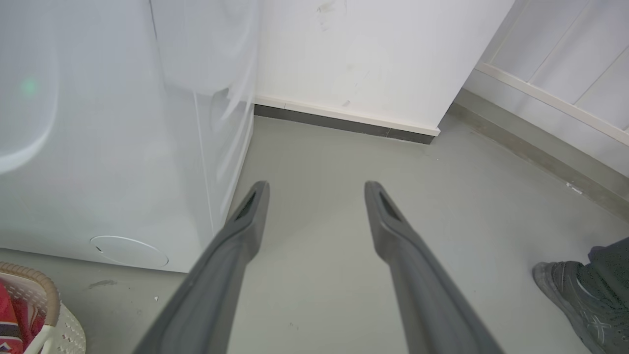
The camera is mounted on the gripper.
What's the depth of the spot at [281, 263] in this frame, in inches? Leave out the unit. 19.9
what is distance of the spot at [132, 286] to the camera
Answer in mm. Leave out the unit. 414
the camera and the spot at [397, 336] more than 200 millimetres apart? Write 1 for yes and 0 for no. 1
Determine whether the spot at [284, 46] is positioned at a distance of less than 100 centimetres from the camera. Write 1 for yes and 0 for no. 1
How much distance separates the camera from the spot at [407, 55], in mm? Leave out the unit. 742
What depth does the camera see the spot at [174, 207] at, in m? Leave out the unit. 0.289
